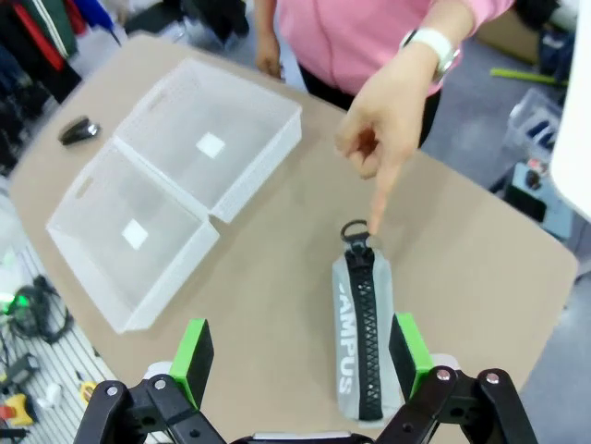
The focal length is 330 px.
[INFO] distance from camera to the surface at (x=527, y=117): 137.4 cm
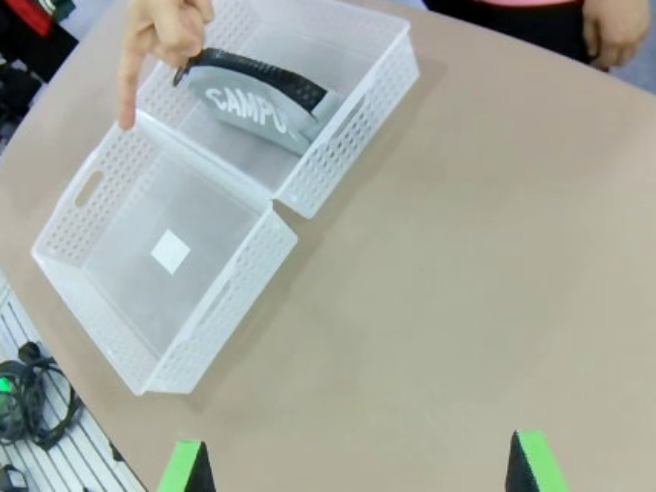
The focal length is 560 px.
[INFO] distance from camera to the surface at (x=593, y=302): 40.4 cm
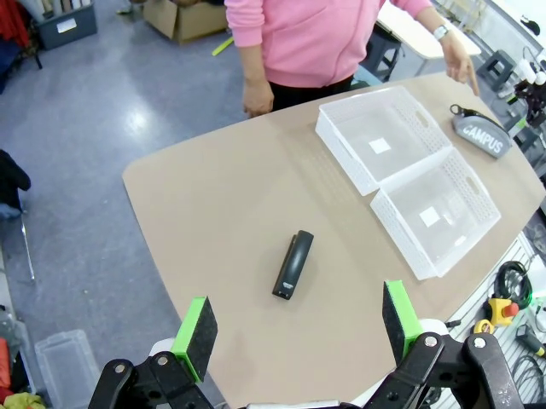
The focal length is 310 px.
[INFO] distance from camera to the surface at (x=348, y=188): 64.7 cm
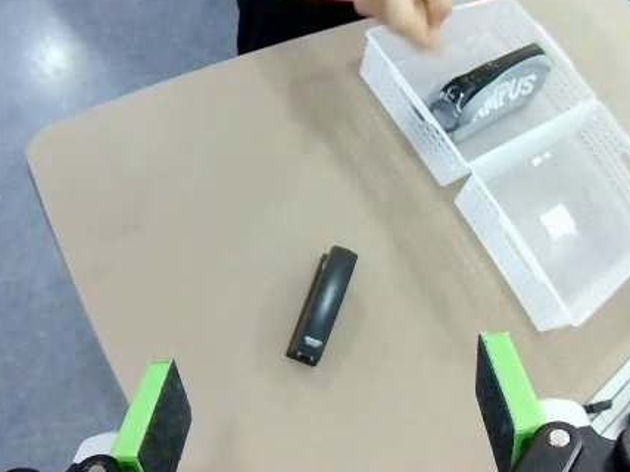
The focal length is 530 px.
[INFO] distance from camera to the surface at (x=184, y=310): 52.3 cm
